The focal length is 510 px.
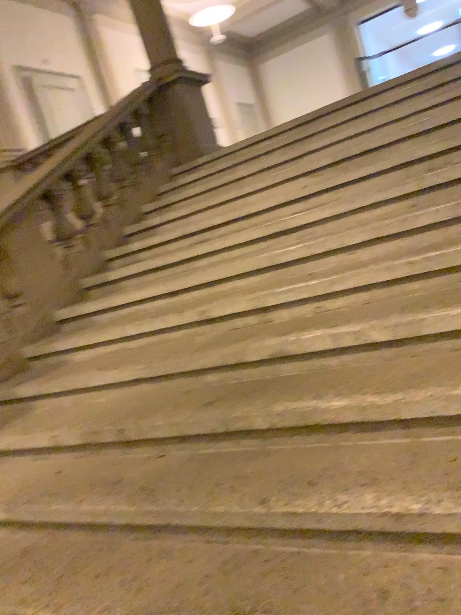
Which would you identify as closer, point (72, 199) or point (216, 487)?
point (216, 487)

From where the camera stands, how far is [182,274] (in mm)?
3189

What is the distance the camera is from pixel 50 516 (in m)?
2.07

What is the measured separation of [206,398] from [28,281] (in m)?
1.93

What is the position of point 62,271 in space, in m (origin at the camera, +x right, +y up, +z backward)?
(-1.18, 0.21, -3.63)

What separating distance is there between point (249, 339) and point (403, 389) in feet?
2.72

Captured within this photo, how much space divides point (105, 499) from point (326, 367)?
97cm

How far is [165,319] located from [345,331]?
46.8 inches

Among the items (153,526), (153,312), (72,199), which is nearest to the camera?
(153,526)

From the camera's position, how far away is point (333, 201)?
290 centimetres

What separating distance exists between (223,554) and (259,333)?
99 centimetres

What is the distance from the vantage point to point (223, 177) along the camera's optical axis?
13.8 ft

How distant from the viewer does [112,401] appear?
243cm

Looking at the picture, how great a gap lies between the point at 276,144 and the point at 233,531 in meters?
3.35

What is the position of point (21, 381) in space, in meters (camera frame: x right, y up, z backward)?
(-1.22, -0.48, -3.02)

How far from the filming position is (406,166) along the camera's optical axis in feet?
9.56

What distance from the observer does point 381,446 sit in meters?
1.58

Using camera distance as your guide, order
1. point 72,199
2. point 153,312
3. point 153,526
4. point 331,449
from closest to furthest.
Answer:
point 331,449 → point 153,526 → point 153,312 → point 72,199

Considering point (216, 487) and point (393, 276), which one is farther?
point (393, 276)

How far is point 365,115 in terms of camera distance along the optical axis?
3.81 metres

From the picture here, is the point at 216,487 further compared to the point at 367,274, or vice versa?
the point at 367,274

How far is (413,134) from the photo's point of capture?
320 centimetres

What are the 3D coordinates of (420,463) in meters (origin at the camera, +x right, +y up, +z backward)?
(0.53, -0.45, -1.42)
